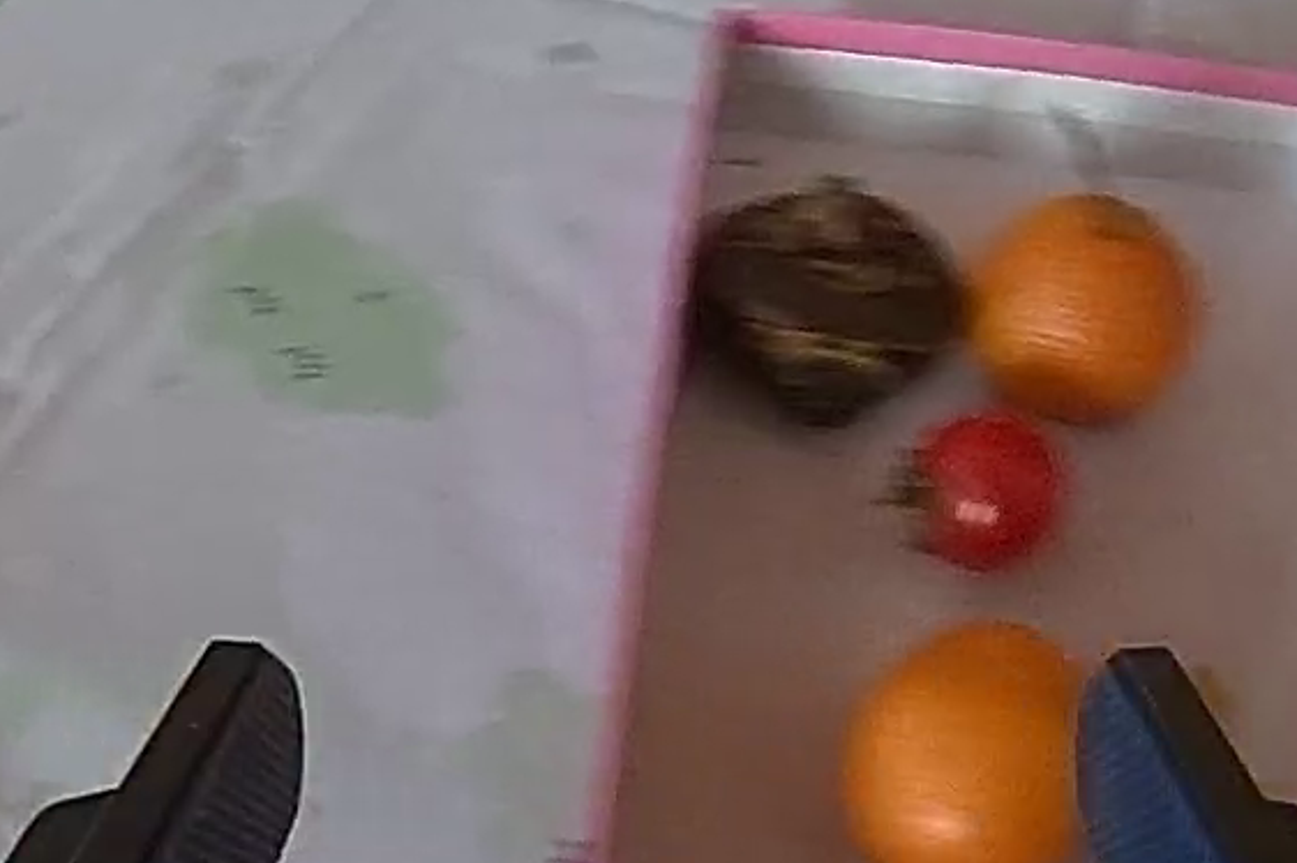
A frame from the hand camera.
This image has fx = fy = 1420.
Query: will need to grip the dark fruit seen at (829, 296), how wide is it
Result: roughly 44 mm
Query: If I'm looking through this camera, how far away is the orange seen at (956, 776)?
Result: I'd estimate 166 mm.
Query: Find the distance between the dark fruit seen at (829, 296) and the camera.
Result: I'd estimate 237 mm.
